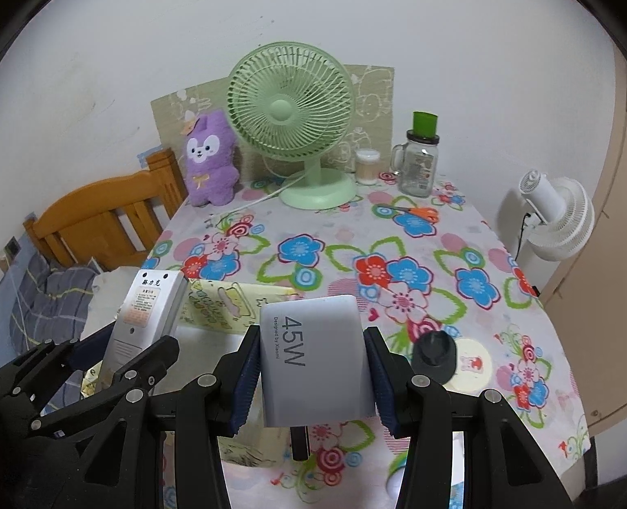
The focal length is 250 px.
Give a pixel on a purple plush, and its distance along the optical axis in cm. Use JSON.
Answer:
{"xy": [210, 161], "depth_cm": 49.2}

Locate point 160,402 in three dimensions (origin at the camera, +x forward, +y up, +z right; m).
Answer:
(0.061, -0.048, -0.052)

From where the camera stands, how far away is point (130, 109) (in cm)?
44.9

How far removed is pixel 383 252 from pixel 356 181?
25.8 centimetres

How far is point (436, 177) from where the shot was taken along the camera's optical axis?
1.967 ft

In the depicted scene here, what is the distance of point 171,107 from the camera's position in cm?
47.5

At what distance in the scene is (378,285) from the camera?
1.116 ft

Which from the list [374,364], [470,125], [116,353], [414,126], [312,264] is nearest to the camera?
[374,364]

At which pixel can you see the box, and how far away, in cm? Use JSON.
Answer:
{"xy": [230, 304], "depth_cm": 24.4}

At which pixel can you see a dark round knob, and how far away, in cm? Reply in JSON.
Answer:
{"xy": [434, 351], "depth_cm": 24.0}

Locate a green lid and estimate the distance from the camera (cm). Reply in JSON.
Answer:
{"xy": [425, 124], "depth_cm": 41.6}

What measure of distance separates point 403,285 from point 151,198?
2.344 ft

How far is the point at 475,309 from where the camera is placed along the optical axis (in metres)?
0.293

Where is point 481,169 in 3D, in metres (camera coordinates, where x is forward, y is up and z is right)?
(0.604, 0.264, 0.504)

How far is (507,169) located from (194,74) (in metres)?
0.920

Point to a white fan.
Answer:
(560, 218)

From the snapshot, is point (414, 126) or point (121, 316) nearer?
point (121, 316)

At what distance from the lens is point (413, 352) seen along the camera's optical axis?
0.257 meters

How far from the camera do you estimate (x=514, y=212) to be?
27.28 inches

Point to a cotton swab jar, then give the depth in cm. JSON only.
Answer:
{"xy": [367, 165], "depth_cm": 53.8}

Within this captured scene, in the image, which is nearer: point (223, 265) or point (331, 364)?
point (331, 364)

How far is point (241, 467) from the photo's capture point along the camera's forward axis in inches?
6.83

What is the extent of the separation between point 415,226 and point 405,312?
0.197 metres
